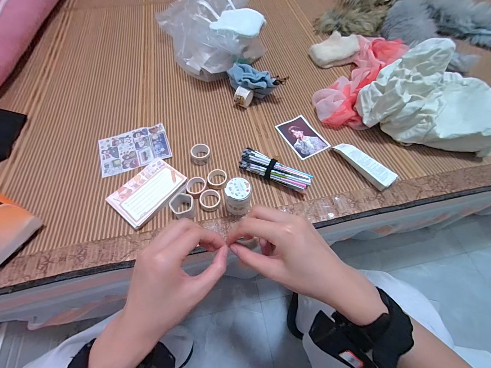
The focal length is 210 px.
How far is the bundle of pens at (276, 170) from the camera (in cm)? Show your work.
Endpoints: (241, 156), (310, 185)
Real size ≈ 13.8 cm
Size in the image = √((310 - 241)² + (185 - 156)²) = 75 px
Depth = focal length · real size / size in the image = 210 · 13.8 / 75 = 38.6 cm
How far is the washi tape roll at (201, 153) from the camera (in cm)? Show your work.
Endpoints: (200, 143), (200, 165)
Real size ≈ 4.4 cm
Size in the image = 165 - 143 = 22 px
Depth = focal length · real size / size in the image = 210 · 4.4 / 22 = 42.0 cm
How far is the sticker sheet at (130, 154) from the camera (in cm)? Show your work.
Endpoints: (99, 159), (167, 139)
Real size ≈ 14.9 cm
Size in the image = √((167 - 99)² + (159 - 139)²) = 71 px
Depth = focal length · real size / size in the image = 210 · 14.9 / 71 = 44.1 cm
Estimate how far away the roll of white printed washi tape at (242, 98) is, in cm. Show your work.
Endpoints: (246, 88), (239, 106)
Real size ≈ 4.4 cm
Size in the image = √((246 - 239)² + (106 - 88)²) = 19 px
Depth = focal length · real size / size in the image = 210 · 4.4 / 19 = 48.6 cm
